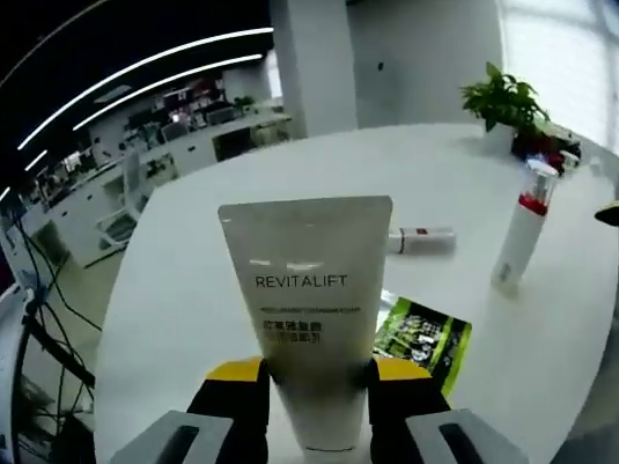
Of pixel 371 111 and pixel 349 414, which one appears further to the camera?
pixel 371 111

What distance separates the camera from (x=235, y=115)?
3.17 metres

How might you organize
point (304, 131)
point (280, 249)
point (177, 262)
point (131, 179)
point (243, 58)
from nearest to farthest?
point (280, 249)
point (177, 262)
point (131, 179)
point (304, 131)
point (243, 58)

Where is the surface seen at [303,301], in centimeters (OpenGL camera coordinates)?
(-0.2, -2.4, -8.2)

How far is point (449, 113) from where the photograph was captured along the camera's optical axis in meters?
2.12

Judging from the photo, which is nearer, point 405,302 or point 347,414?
point 347,414

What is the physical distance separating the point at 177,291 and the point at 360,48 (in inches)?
143.32

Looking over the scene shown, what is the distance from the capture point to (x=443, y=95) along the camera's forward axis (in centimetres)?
206.3

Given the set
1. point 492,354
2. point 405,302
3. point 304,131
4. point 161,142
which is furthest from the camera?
point 161,142

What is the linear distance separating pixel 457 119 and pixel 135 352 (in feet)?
9.57

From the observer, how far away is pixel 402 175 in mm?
576

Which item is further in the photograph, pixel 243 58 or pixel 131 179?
pixel 243 58

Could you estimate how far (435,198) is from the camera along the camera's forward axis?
458mm

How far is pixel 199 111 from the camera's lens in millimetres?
3848

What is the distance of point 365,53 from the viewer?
8.658ft

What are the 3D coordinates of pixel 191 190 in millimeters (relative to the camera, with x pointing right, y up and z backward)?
(-379, 141, -720)

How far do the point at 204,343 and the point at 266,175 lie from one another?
0.54 meters

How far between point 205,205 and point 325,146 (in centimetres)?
52.0

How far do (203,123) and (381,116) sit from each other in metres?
2.81

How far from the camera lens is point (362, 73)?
285.9 centimetres

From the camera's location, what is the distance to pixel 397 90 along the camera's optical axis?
2.56 meters

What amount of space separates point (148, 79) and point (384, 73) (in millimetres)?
4459

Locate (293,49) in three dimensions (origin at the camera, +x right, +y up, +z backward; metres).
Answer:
(-0.175, 1.977, -2.093)
